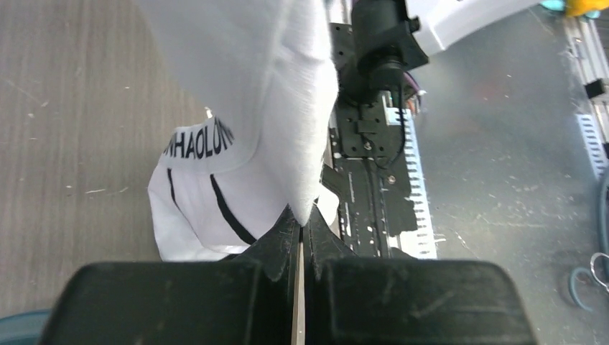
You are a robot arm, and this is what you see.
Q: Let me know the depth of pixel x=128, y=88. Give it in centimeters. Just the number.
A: 35.5
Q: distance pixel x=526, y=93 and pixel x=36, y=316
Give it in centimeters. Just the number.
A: 68.8
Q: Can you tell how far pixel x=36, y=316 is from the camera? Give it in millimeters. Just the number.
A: 220
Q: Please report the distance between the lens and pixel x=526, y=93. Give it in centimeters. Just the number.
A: 52.1
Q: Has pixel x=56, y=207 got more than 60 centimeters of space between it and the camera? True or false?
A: false
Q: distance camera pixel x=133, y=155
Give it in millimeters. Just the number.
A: 339
